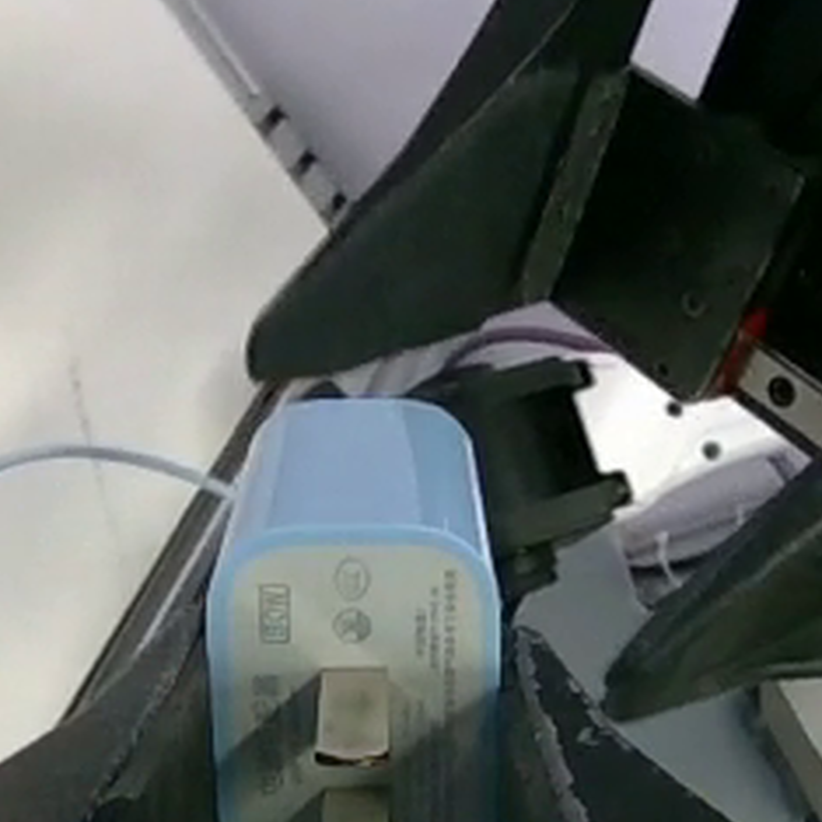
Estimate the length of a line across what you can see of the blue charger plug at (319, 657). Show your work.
Physical size ≈ 2.7 cm
Edges: (211, 657), (498, 657)
Apparent size = 498 - 211 = 287 px
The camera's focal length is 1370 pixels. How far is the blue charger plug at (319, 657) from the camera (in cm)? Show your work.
Depth = focal length × physical size / apparent size = 1370 × 2.7 / 287 = 12.9 cm
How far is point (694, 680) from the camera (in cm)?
18.5
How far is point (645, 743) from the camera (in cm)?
82.8
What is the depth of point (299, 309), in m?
0.21
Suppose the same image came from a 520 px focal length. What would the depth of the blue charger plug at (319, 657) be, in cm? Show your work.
Depth = focal length × physical size / apparent size = 520 × 2.7 / 287 = 4.9 cm
